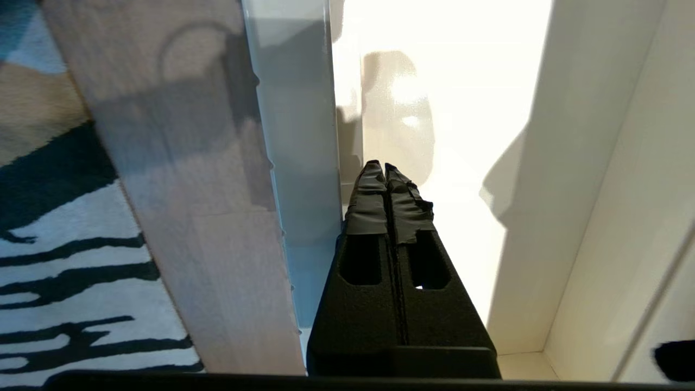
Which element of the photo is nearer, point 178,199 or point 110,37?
point 110,37

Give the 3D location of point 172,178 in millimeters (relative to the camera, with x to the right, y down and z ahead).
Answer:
(-268, -27, 525)

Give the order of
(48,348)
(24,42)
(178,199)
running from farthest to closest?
(48,348), (178,199), (24,42)

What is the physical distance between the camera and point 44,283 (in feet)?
1.92

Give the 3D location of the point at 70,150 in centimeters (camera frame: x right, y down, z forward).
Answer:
(-39.1, -6.5, 48.4)

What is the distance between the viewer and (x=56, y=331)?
0.64 m

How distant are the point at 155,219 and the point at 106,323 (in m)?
0.26

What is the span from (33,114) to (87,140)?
66 mm

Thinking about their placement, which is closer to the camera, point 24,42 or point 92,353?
point 24,42

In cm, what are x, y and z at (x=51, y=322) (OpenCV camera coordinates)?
(-54.2, 23.0, 62.6)

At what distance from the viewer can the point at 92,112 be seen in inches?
18.31

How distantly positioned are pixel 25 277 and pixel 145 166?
0.31m

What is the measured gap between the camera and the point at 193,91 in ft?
1.54

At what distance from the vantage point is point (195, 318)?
0.67 meters

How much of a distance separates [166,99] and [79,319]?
18.09 inches

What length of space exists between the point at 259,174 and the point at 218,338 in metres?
0.38

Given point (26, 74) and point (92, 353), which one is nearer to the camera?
point (26, 74)

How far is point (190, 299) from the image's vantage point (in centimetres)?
64.3

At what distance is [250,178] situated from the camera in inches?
21.25

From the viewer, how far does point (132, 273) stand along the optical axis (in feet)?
1.96

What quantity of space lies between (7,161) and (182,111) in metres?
0.26

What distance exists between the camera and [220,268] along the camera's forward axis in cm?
61.7

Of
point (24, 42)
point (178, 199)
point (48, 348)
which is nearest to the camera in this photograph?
point (24, 42)
